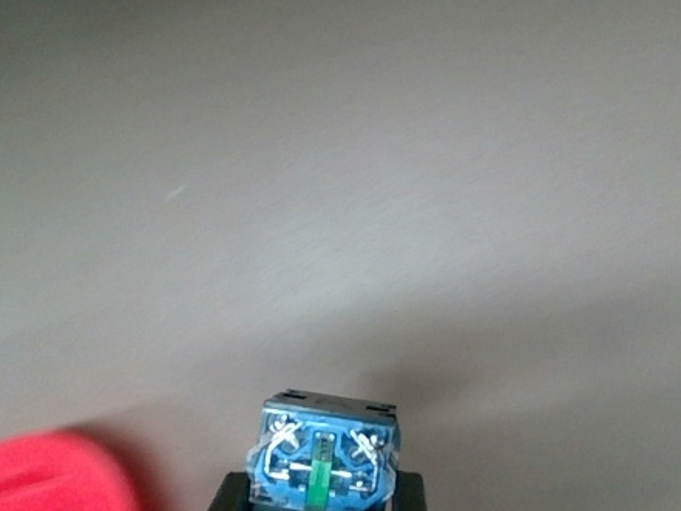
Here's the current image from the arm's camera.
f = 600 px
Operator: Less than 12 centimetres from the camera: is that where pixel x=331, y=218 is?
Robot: No.
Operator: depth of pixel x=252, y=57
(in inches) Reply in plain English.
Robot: The camera is separated from pixel x=252, y=57 by 10.4 inches.
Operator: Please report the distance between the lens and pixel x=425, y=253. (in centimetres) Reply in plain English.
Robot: In camera coordinates, pixel x=425, y=253 has a depth of 25.0 centimetres.
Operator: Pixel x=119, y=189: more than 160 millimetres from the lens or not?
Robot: Yes.
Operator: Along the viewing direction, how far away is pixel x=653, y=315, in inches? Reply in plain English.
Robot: The camera sees pixel x=653, y=315 at a depth of 9.4 inches.
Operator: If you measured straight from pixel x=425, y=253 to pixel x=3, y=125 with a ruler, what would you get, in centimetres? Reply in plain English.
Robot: Between pixel x=425, y=253 and pixel x=3, y=125, the distance is 19.7 centimetres.
